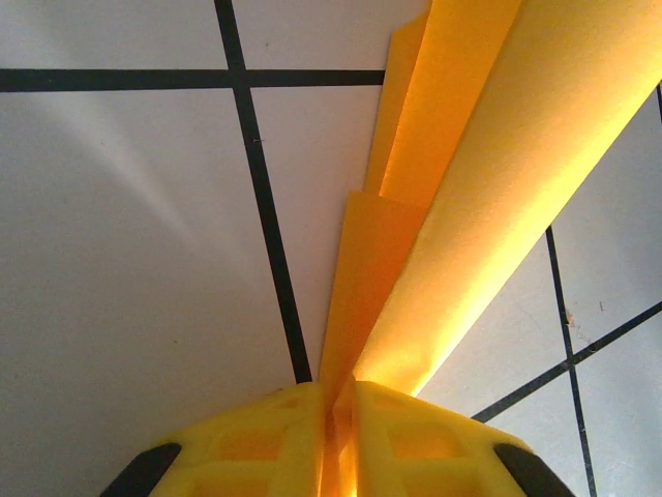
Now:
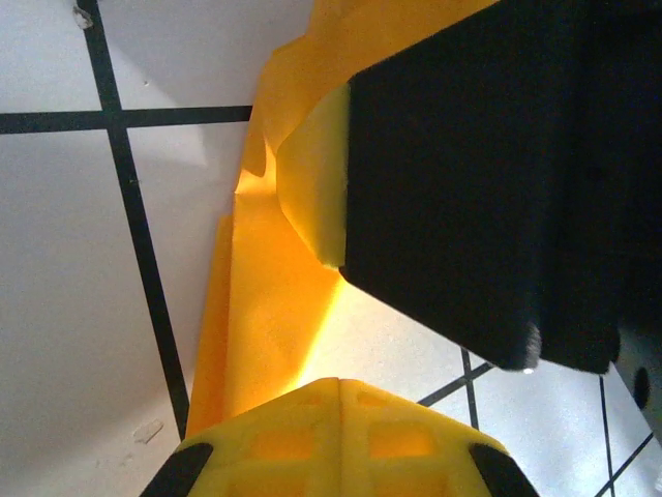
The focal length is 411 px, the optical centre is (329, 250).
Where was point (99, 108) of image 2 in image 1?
[225, 67]
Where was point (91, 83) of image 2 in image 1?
[218, 42]
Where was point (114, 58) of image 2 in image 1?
[238, 18]
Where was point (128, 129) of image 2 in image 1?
[252, 89]
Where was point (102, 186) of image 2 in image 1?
[228, 145]
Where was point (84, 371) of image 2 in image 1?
[212, 335]
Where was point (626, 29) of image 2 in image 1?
out of view
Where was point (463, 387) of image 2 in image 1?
[566, 373]
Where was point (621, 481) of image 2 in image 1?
out of view
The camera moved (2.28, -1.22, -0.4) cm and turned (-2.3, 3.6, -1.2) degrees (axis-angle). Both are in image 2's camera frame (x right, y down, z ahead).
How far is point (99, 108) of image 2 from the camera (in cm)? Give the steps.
In image 1: (225, 67)
Lens distortion: small
Without the rotation = (225, 67) rotated by (2.3, -3.6, 1.2) degrees = (199, 41)
Shift in x = 199 - 99 = 100 px
Pixels from centre = 199 - 329 = -130 px
Depth = (focal length * move right - pixels from centre * move ahead) / shift = (411 * 2.28 - (-130) * (-0.4)) / 100 = (937.08 - 52) / 100 = 885.08 / 100 = 8.9 cm
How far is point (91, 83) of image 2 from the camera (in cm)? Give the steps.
In image 1: (218, 42)
Lens distortion: small
Without the rotation = (218, 42) rotated by (2.3, -3.6, 1.2) degrees = (192, 14)
Shift in x = 192 - 91 = 101 px
Pixels from centre = 192 - 329 = -137 px
Depth = (focal length * move right - pixels from centre * move ahead) / shift = (411 * 2.28 - (-137) * (-0.4)) / 101 = (937.08 - 54.8) / 101 = 882.28 / 101 = 8.7 cm
